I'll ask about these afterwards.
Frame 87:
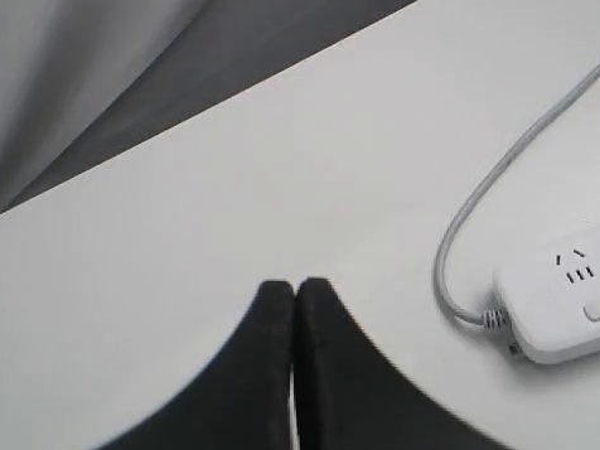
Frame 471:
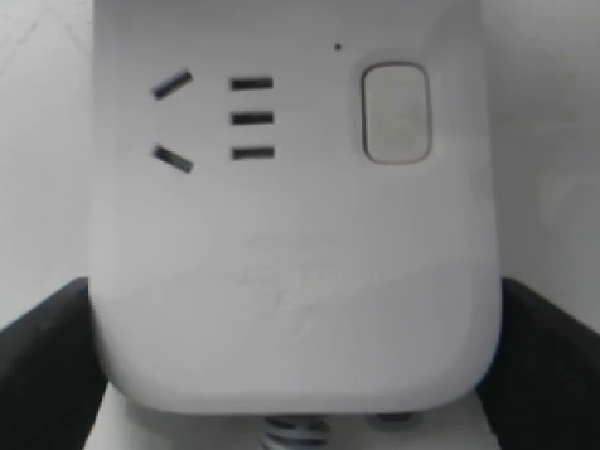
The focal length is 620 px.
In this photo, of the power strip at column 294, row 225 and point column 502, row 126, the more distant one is point column 502, row 126.
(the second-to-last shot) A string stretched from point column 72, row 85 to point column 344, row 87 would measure 420 millimetres.
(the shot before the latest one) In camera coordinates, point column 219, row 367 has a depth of 84 millimetres.
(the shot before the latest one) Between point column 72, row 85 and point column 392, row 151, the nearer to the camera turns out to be point column 392, row 151.
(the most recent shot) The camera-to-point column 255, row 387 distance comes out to 102 millimetres.
